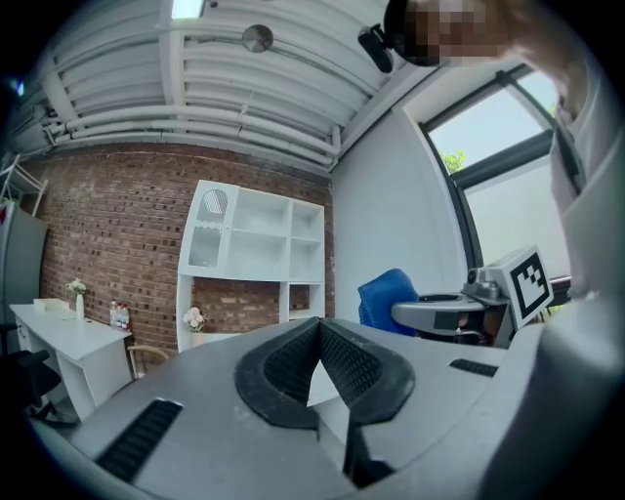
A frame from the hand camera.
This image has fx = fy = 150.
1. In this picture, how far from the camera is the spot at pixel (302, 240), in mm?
approximately 1132 mm
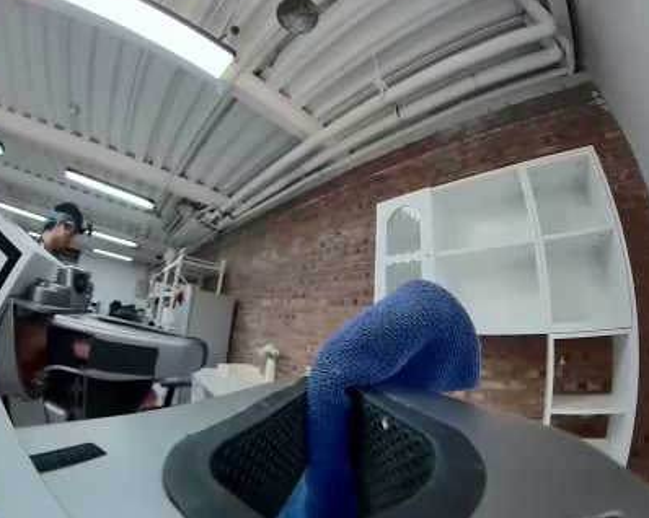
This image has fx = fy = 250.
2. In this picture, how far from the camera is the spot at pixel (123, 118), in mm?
approximately 1876 mm
